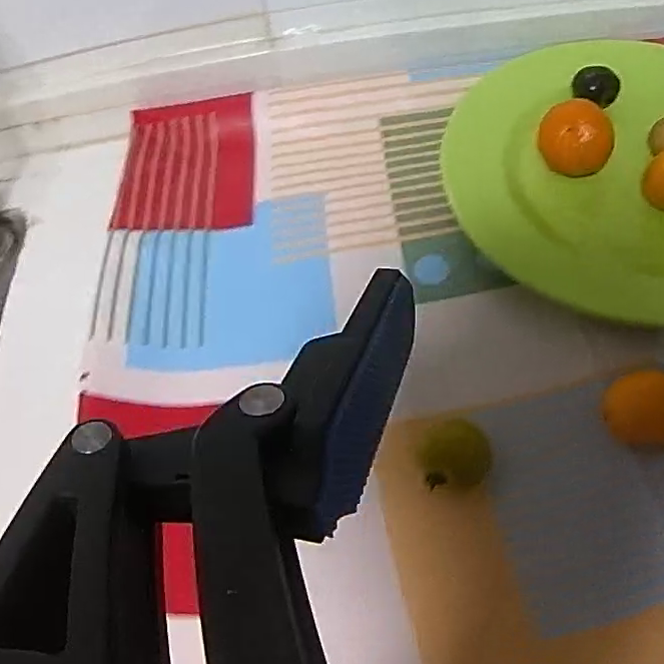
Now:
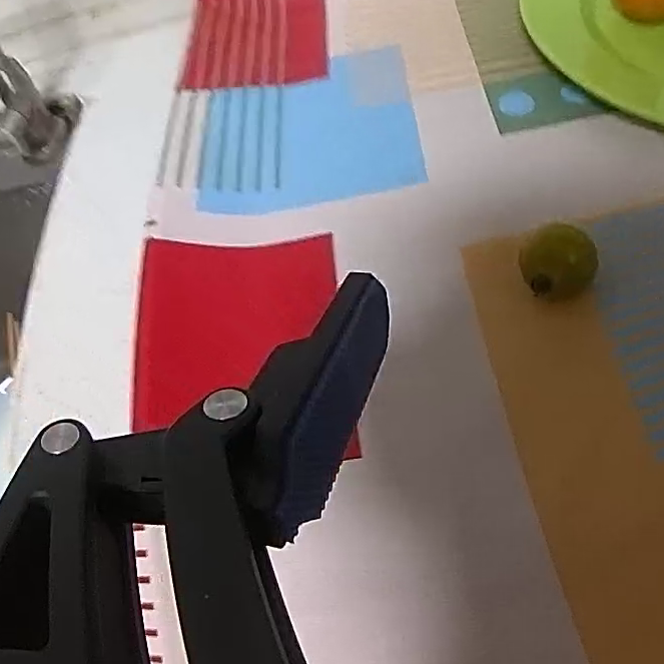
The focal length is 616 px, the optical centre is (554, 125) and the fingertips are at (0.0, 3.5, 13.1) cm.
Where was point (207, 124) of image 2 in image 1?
[137, 271]
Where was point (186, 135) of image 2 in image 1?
[117, 282]
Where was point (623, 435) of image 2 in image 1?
[508, 620]
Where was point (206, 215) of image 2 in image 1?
[135, 371]
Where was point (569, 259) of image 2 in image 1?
[465, 456]
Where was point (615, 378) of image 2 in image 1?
[504, 567]
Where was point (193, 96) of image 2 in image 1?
[125, 238]
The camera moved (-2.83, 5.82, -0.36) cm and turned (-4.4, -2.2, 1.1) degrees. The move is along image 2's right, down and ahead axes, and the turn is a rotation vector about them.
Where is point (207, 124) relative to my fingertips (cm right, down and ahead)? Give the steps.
In image 1: (137, 271)
Lens distortion: too large to triangulate
Depth by eye ≈ 26.9 cm
Right of the camera ≈ -17.1 cm
Down from the camera ≈ -0.1 cm
Offset = (right, down, depth) − fingertips = (-17.1, -0.1, 26.9) − (0.0, 3.5, 13.1) = (-17.1, -3.6, 13.8) cm
Is that point where the fingertips would close? no
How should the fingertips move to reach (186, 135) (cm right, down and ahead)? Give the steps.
In image 1: (117, 282)
Lens distortion: too large to triangulate
Depth by eye ≈ 25.9 cm
Right of the camera ≈ -17.7 cm
Down from the camera ≈ 0.5 cm
Offset = (right, down, depth) − fingertips = (-17.7, 0.5, 25.9) − (0.0, 3.5, 13.1) = (-17.7, -3.0, 12.8) cm
Is that point where the fingertips would close? no
